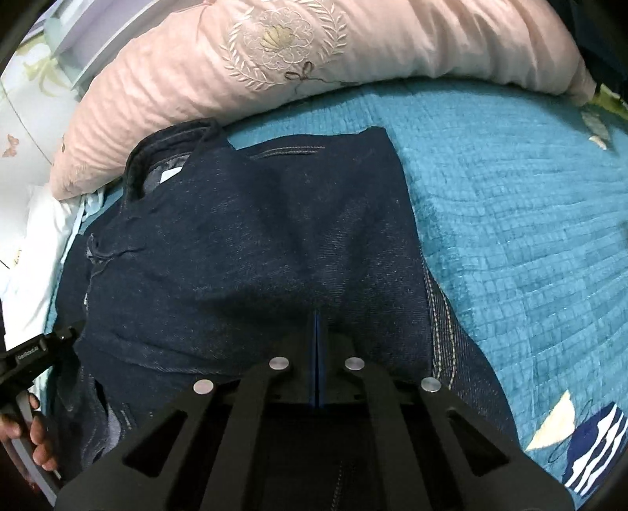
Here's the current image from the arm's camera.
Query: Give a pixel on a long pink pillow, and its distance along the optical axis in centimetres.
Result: (275, 59), 17.9 cm
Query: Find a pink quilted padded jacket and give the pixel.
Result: I can't find the pink quilted padded jacket in this picture.
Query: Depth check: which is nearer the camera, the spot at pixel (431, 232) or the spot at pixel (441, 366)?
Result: The spot at pixel (441, 366)
